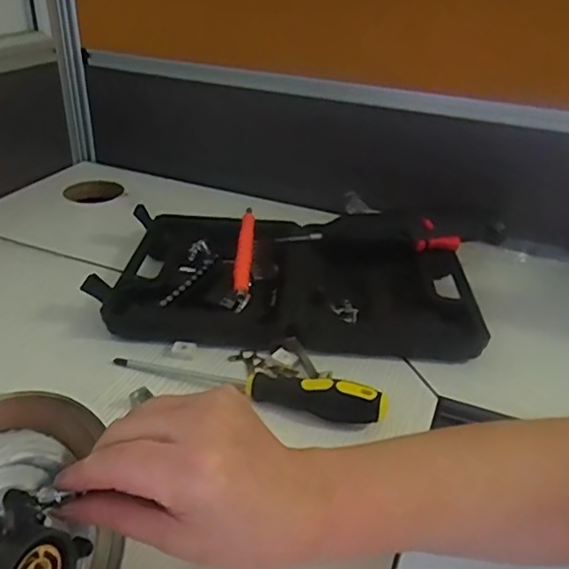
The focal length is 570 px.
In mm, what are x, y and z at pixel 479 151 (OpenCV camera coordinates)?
(226, -154, 660)

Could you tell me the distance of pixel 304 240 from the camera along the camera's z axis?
62.0cm

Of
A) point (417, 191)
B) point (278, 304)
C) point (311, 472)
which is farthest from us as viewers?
point (417, 191)

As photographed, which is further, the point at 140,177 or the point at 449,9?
the point at 140,177

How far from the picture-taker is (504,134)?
2.060 feet

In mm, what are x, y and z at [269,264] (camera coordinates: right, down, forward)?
(-16, -21, 594)

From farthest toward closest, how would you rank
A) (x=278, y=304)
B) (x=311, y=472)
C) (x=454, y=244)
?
(x=454, y=244), (x=278, y=304), (x=311, y=472)

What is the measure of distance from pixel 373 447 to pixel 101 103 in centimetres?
70.3

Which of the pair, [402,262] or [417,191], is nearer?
[402,262]

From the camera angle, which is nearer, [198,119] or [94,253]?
[94,253]

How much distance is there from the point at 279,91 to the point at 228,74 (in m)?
0.076

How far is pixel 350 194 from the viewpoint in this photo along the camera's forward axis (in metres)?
0.724

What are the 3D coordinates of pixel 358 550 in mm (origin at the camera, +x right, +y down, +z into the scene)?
(36, 130, 278)

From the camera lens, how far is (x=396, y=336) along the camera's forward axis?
52.0 cm

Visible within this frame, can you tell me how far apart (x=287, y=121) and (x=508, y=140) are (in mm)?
260

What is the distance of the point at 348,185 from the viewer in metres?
0.718

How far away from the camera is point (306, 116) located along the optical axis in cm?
69.5

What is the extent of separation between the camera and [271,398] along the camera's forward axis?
1.441 feet

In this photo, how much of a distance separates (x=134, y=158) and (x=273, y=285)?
40.8 centimetres

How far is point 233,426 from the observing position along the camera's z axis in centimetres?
24.8

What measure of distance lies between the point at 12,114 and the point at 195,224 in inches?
14.30

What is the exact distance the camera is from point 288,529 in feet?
0.804

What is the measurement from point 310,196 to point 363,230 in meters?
0.159
